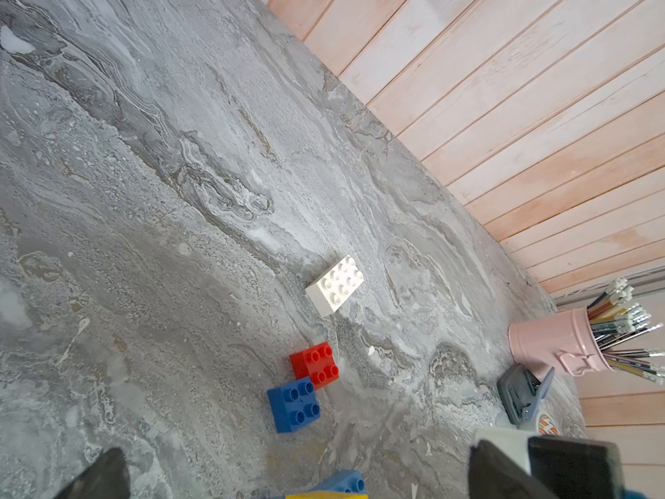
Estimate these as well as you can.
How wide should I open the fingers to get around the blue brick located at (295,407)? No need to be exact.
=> Somewhere near 35 mm.
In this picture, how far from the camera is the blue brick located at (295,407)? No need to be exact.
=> Close to 263 mm.
